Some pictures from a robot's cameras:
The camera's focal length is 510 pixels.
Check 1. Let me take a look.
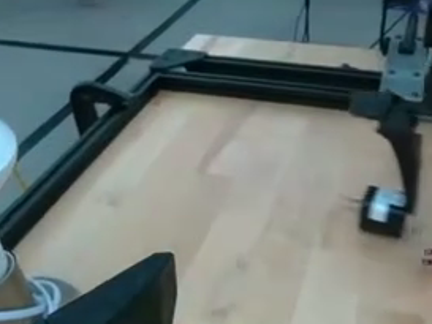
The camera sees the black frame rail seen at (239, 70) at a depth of 26.7 in.
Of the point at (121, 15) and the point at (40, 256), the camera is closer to the point at (40, 256).
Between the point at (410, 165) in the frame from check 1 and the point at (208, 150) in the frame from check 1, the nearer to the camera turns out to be the point at (410, 165) in the frame from check 1.
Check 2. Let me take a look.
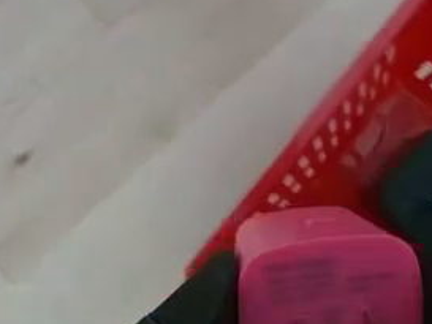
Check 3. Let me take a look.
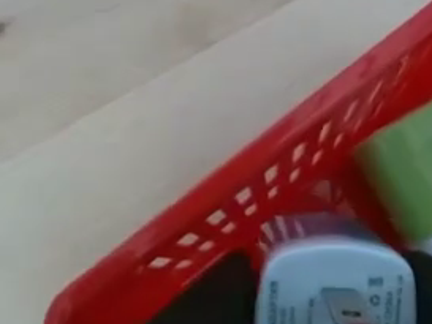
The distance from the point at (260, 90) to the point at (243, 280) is 2.8 in.
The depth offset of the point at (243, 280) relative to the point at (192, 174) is -2.2 in.
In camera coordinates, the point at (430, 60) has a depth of 4.3 in.
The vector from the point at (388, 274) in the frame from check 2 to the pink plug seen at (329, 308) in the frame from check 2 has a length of 0.5 in.
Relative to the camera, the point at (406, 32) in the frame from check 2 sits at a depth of 5.7 in.
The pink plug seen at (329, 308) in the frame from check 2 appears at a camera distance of 3.4 in.
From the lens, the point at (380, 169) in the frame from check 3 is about 4.3 in away.
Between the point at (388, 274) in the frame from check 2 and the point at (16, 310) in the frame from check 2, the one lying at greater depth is the point at (16, 310) in the frame from check 2.
